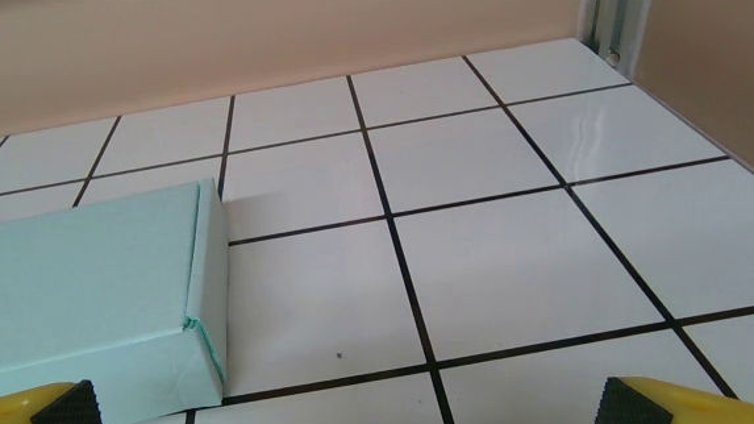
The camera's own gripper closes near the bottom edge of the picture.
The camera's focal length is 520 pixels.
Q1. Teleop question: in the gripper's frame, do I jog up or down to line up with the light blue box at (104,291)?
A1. Down

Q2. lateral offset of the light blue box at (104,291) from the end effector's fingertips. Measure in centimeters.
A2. Left: 9.7 centimeters

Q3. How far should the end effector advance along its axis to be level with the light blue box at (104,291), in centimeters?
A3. ~10.7 centimeters

